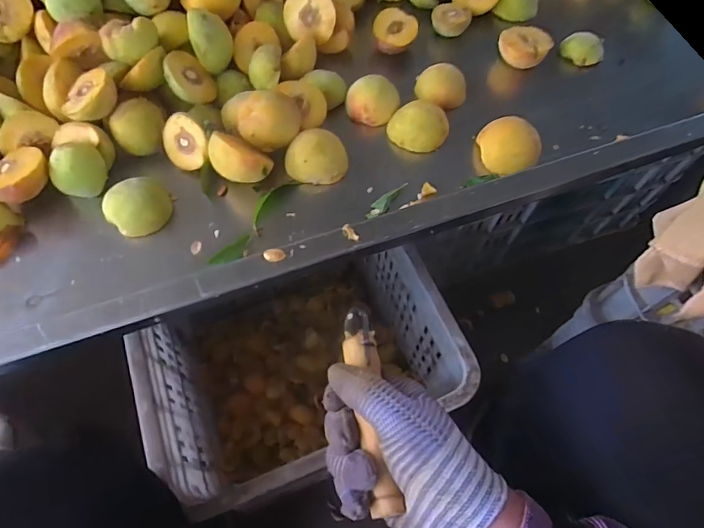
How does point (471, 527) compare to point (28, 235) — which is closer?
point (471, 527)

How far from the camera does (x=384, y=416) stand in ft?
0.90

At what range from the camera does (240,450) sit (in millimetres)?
686

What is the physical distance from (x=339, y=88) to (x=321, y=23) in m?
0.08

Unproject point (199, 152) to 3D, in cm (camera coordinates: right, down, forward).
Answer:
(-15.8, -11.6, 47.3)

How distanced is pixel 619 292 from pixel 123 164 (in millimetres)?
568

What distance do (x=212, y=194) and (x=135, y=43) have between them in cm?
17.8

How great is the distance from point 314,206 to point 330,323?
366 mm

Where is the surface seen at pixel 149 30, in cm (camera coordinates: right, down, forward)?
(-21.5, -24.9, 48.5)

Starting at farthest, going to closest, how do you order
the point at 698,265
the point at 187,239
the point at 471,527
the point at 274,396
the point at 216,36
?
the point at 274,396 > the point at 216,36 > the point at 187,239 > the point at 698,265 > the point at 471,527

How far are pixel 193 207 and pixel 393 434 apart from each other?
318 mm

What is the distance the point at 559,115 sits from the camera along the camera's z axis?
0.68m

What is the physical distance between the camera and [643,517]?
18.85 inches

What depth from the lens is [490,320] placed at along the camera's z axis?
842 millimetres

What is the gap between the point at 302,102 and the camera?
19.69 inches

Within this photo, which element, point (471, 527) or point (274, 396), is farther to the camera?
point (274, 396)

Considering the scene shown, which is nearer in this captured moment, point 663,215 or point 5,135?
point 663,215

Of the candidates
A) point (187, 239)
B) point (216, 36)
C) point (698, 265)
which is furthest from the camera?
point (216, 36)

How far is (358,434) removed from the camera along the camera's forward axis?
0.29 metres

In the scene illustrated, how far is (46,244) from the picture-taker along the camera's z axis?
1.484 feet

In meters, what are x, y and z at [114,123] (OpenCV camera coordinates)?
(-0.244, -0.144, 0.468)

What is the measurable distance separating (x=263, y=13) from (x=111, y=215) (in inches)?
12.39

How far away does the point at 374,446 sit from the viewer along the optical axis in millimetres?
286
